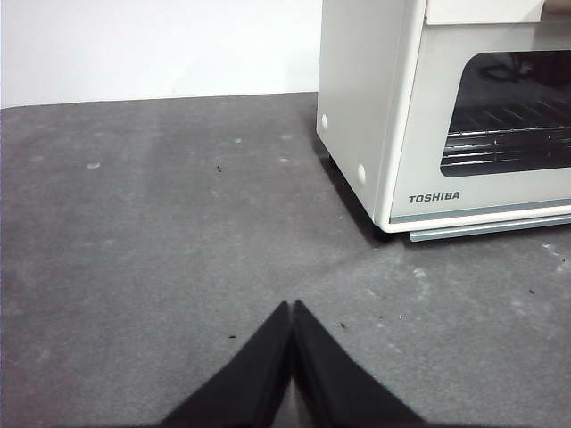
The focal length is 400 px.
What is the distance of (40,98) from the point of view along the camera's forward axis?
0.641m

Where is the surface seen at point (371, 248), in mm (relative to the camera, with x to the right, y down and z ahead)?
(68, 29, 345)

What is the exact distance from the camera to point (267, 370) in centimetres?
8.3

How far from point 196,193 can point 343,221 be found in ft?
0.509

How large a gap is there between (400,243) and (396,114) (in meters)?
0.127

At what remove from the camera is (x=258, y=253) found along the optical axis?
13.32 inches

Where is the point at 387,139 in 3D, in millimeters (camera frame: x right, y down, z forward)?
(66, -52, 282)

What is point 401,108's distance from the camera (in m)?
0.261

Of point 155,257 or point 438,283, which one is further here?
point 155,257

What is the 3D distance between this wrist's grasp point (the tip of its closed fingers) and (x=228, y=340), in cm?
15.5

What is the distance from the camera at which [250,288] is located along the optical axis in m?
0.303

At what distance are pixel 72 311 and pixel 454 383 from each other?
25.3 centimetres

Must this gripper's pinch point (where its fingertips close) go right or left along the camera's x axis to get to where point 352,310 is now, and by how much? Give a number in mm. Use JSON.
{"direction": "right", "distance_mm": 42}

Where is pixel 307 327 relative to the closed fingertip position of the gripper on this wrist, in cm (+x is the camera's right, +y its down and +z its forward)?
(0.3, -0.2, -2.3)

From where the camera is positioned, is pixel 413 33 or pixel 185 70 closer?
pixel 413 33

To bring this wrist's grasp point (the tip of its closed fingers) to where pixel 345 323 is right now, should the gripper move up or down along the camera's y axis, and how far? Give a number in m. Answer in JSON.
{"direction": "down", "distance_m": 0.045}

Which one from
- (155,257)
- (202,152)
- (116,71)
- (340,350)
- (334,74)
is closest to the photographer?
(340,350)

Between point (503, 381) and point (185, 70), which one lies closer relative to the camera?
point (503, 381)

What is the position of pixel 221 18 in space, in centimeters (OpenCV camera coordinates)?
(-10.8, -30.2, 62.6)

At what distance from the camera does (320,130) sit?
1.510 ft

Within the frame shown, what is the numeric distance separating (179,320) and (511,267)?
0.259 meters

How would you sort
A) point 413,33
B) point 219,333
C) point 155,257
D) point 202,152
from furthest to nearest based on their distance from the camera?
point 202,152 > point 155,257 > point 219,333 > point 413,33

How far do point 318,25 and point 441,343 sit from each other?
0.557 m

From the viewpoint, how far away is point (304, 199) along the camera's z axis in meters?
0.412

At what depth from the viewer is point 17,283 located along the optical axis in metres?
0.304

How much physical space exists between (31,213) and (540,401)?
1.407 feet

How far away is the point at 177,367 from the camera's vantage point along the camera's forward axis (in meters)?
0.245
